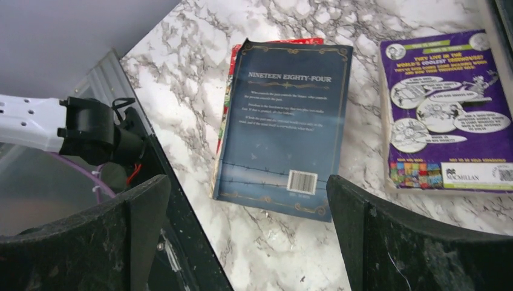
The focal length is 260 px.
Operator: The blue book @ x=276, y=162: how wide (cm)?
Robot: 13.7
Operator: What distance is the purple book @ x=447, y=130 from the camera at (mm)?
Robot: 296
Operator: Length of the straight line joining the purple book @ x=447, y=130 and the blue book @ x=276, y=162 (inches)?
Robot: 7.8
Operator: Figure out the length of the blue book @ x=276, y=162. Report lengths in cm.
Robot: 20.6
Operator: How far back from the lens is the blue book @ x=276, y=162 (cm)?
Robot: 30.0
